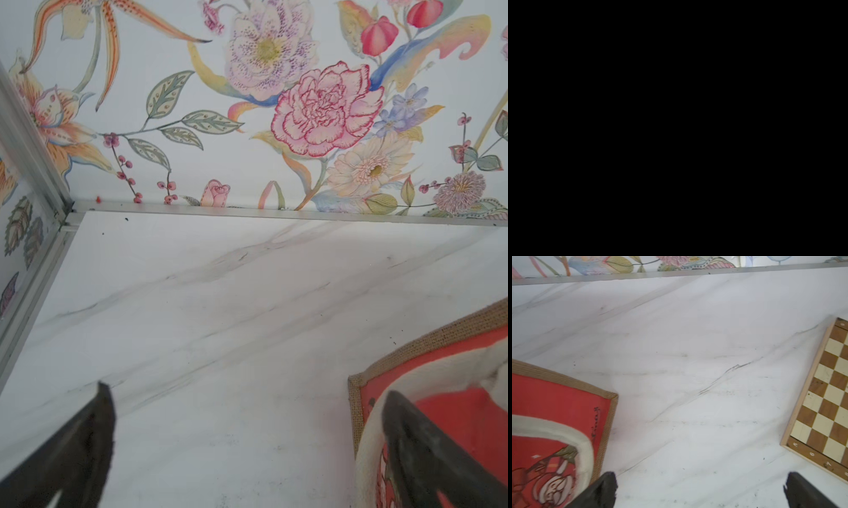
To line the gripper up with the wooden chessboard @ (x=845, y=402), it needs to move 232 mm to the right.
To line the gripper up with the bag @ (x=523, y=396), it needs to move 177 mm to the left.
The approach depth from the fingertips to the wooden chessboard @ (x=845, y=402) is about 179 mm.
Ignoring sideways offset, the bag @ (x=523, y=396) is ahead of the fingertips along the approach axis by 87 mm.
